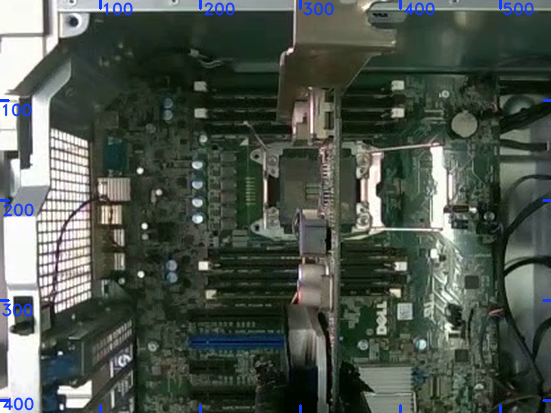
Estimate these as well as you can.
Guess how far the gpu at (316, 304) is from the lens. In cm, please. 15.4
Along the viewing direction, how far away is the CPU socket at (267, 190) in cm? 40.2
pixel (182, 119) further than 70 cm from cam No.
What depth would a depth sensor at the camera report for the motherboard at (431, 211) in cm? 35.8
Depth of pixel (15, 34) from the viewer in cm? 25.9
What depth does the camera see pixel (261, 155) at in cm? 40.4
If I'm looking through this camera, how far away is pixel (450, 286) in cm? 40.0
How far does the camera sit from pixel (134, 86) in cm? 40.8
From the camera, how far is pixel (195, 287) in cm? 40.4
